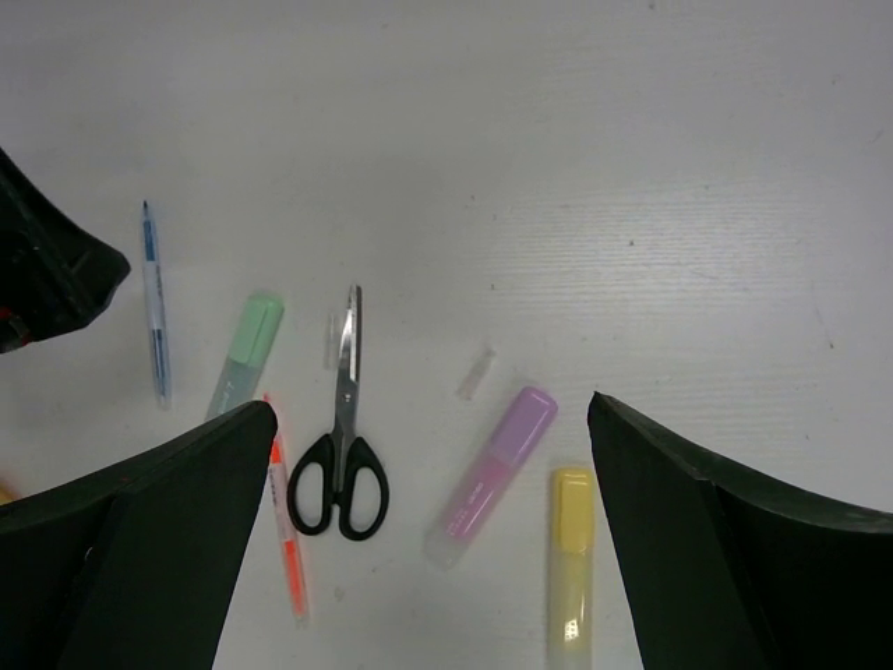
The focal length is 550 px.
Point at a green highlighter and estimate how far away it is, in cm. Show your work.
Location: (261, 314)
Endpoints: (229, 353), (264, 365)
Span in the image = √((264 − 229)² + (365 − 353)²) = 37 px
Real span ≈ 2.3 cm
Distance = focal length × real span ÷ span in the image = 550 × 2.3 ÷ 37 = 34.2 cm
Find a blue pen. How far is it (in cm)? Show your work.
Location: (149, 237)
Endpoints: (144, 201), (165, 408)
Span in the image = √((165 − 144)² + (408 − 201)²) = 208 px
Real span ≈ 14.7 cm
Distance = focal length × real span ÷ span in the image = 550 × 14.7 ÷ 208 = 38.9 cm
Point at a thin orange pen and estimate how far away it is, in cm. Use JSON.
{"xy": [289, 545], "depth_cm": 34.3}
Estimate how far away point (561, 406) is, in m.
0.327
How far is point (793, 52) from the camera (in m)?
0.327
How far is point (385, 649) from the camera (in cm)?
32.9
